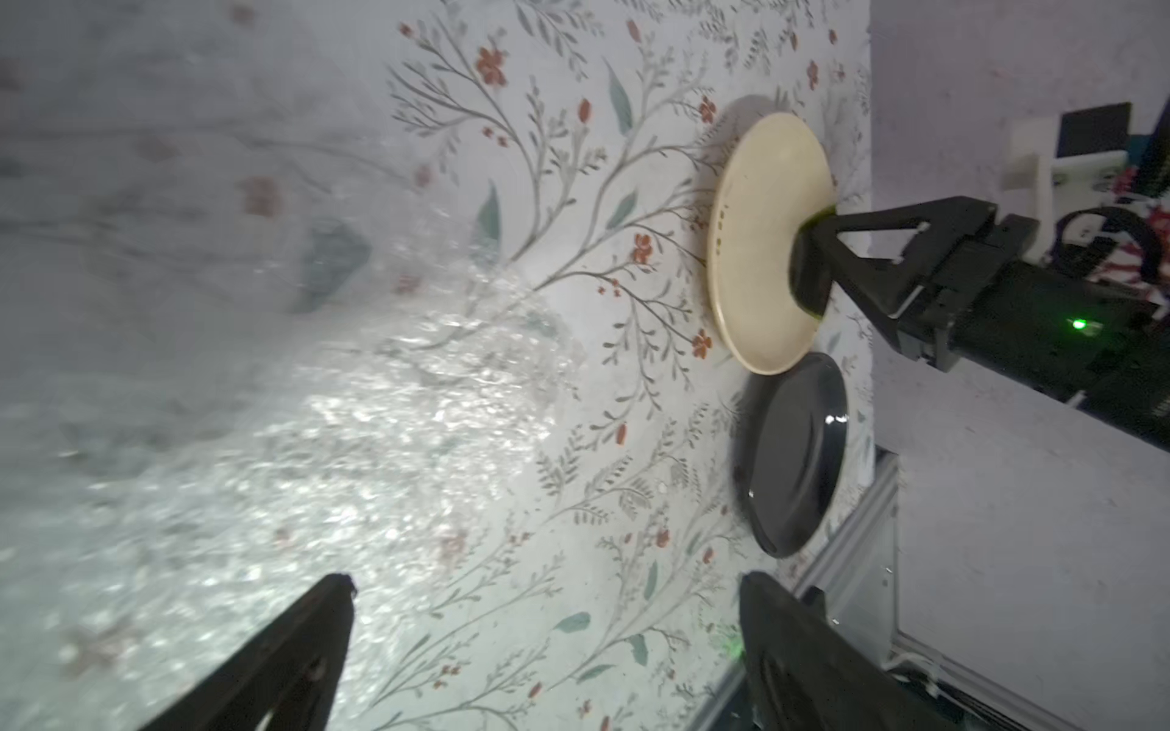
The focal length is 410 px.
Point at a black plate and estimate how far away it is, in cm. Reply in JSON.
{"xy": [790, 452], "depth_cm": 33.4}
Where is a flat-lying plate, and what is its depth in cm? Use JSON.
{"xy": [774, 191], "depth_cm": 28.2}
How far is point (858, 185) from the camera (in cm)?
36.5
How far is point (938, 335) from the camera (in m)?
0.223
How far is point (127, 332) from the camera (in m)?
0.110
